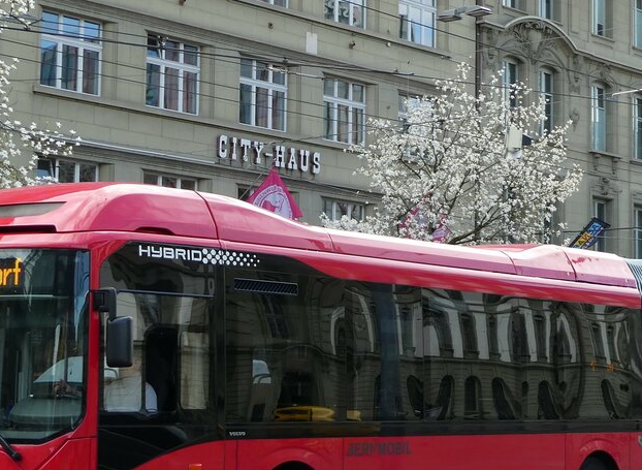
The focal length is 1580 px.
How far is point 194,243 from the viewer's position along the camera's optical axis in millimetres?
12547

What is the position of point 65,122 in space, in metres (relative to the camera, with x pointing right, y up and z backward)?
(-4.88, 2.15, -30.21)

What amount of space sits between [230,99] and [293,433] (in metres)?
21.0

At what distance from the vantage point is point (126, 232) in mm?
11941

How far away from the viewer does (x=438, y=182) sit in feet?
107

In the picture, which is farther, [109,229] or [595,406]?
[595,406]

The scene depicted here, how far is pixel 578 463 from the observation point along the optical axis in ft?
56.4

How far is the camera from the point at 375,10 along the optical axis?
37.5 m

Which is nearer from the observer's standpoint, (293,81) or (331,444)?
(331,444)

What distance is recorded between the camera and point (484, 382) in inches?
618

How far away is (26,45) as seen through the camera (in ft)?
97.8

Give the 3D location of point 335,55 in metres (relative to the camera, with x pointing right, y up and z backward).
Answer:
(0.34, 4.12, -36.22)

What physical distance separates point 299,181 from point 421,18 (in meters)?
6.51

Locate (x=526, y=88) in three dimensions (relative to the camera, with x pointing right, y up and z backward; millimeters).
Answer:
(5078, 3614, -38937)

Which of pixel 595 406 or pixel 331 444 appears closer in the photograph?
pixel 331 444

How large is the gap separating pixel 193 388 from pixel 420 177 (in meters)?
21.3

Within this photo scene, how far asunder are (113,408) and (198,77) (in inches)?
865

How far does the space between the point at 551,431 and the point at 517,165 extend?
1734cm

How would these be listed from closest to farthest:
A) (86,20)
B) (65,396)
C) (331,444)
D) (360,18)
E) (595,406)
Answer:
(65,396) → (331,444) → (595,406) → (86,20) → (360,18)

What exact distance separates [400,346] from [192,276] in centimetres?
284

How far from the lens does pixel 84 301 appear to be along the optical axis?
37.8ft

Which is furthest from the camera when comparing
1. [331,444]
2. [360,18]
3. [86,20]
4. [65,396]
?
[360,18]

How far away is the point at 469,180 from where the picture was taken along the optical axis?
1304 inches
